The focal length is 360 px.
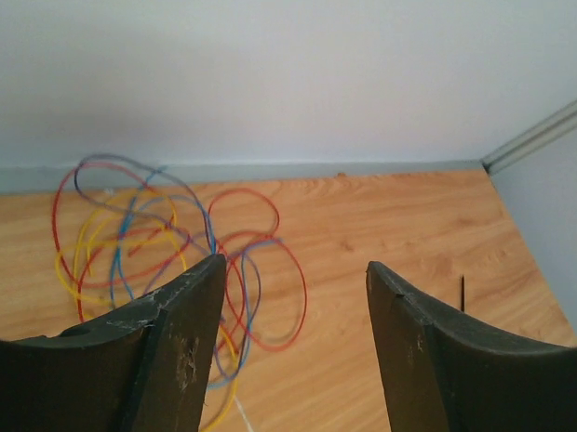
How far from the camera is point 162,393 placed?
0.084 metres

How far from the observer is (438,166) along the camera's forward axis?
0.599 m

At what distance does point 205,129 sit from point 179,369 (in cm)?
25.7

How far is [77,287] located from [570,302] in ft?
2.462

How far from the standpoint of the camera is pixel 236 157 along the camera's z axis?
14.97 inches

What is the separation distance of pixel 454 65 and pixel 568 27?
129 mm

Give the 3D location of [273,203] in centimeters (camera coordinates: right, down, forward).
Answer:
(-1.6, -1.2, 37.7)

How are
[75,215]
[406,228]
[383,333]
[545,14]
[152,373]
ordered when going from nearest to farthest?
[152,373]
[383,333]
[75,215]
[545,14]
[406,228]

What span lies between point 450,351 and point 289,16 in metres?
0.236

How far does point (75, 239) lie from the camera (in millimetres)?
269

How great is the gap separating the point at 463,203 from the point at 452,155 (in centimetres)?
10.2

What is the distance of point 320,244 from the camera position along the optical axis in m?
0.384

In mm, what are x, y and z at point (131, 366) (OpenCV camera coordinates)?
(-29, 28, 68)

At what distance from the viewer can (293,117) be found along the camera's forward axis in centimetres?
35.0

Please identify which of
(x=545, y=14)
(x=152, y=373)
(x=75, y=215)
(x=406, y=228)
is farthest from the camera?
(x=406, y=228)

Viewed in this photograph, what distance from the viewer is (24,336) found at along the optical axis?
230 mm

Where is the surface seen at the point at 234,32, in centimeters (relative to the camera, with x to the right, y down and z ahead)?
(-3.5, -12.0, 23.7)

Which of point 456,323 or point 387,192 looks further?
point 387,192

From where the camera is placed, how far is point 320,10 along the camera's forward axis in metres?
0.244

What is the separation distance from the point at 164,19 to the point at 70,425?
218 millimetres

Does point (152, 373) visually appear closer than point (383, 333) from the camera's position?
Yes

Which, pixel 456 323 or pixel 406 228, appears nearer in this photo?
pixel 456 323

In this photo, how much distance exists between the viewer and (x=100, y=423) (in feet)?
0.206
